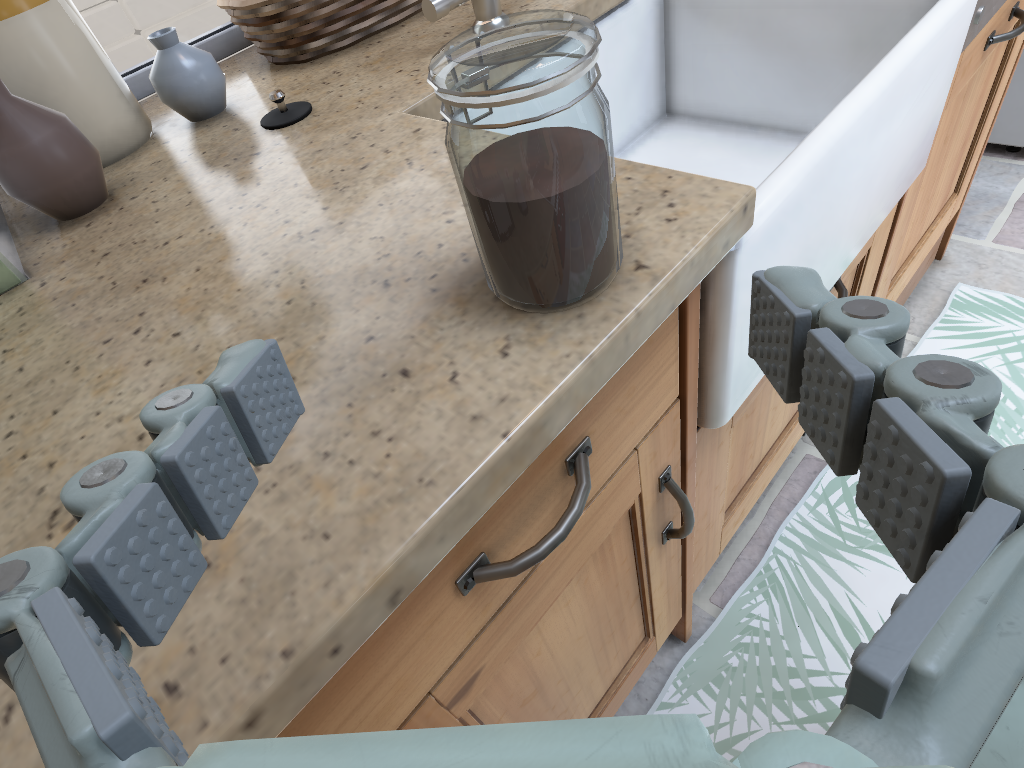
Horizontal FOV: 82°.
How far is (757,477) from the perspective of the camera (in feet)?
3.32

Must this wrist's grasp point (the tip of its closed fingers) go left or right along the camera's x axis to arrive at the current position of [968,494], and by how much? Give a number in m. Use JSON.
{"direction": "right", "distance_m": 0.065}

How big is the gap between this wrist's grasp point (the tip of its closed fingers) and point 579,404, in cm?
23.3

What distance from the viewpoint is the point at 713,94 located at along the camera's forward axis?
101.8cm

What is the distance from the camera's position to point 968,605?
61mm

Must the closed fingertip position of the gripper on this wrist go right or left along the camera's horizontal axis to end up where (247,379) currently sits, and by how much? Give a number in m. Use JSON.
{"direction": "left", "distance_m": 0.060}

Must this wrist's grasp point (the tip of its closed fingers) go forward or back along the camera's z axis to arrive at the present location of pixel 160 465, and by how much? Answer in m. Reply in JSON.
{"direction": "back", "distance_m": 0.036}

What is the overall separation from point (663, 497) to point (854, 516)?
0.73 meters

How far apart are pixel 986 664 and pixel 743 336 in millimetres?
550

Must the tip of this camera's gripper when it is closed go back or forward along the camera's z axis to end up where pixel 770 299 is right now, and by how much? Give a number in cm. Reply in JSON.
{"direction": "back", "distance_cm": 2.3}

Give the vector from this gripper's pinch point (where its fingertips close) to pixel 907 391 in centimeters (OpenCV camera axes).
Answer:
(6.0, 1.1, -5.9)

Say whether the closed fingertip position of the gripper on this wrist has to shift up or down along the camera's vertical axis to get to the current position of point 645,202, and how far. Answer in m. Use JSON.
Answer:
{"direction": "up", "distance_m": 0.133}

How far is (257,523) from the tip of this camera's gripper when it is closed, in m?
0.25

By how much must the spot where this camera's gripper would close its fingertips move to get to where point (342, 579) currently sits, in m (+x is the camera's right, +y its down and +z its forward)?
(-0.085, 0.108, 0.149)

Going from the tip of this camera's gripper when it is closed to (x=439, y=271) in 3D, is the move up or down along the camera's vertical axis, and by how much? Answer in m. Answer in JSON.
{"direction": "up", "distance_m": 0.078}

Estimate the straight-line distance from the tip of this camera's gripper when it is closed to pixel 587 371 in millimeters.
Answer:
224

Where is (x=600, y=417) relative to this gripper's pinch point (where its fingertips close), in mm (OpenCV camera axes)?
(71, 37, 326)

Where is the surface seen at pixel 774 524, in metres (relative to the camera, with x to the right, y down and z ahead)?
(0.536, 0.287, 1.209)

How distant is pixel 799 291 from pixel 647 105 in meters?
1.06

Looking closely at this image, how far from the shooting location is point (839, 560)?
1.13 metres
